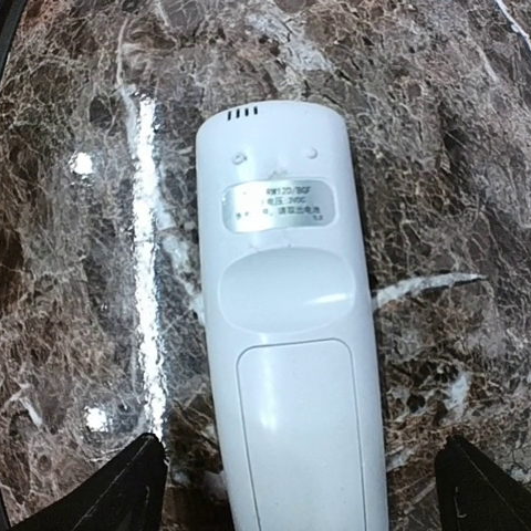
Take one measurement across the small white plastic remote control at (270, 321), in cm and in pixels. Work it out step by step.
Actual span ≈ 4.2 cm
Opposite edges: (206, 327), (370, 312)
Span in pixels = √((370 - 206)² + (327 - 312)²) = 165 px
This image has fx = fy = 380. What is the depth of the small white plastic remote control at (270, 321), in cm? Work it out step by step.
Depth = focal length · actual span / span in pixels = 380 · 4.2 / 165 = 9.7 cm
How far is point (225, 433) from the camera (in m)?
0.090
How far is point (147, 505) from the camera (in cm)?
7.9
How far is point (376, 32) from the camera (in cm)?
12.5
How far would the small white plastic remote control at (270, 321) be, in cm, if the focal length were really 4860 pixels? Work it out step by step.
Depth = focal length · actual span / span in pixels = 4860 · 4.2 / 165 = 123.7 cm
